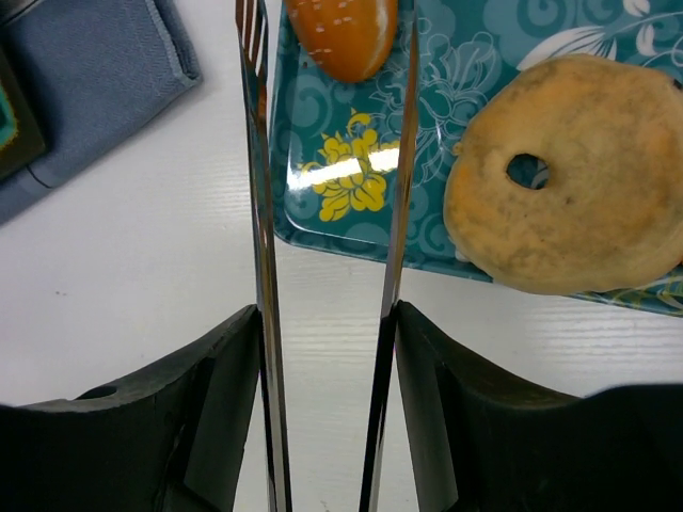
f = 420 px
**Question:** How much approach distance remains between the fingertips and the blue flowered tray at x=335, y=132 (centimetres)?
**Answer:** 13.4 centimeters

